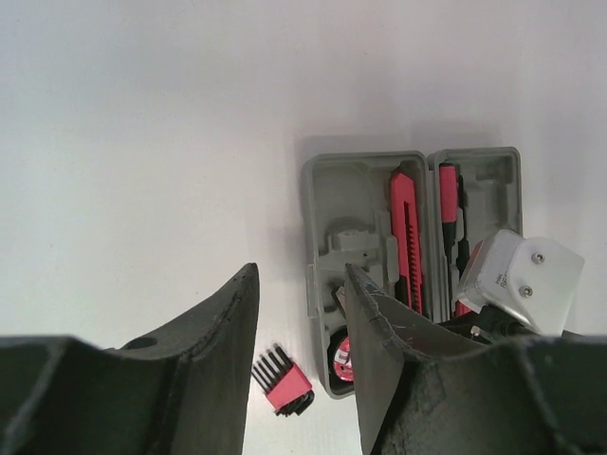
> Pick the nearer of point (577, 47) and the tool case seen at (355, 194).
tool case seen at (355, 194)
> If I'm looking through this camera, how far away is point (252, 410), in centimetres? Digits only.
29.8
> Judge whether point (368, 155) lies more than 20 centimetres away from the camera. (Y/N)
Y
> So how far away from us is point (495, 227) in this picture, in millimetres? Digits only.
378
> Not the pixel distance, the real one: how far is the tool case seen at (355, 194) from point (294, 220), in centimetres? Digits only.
5.9
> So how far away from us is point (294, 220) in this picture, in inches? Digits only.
12.0
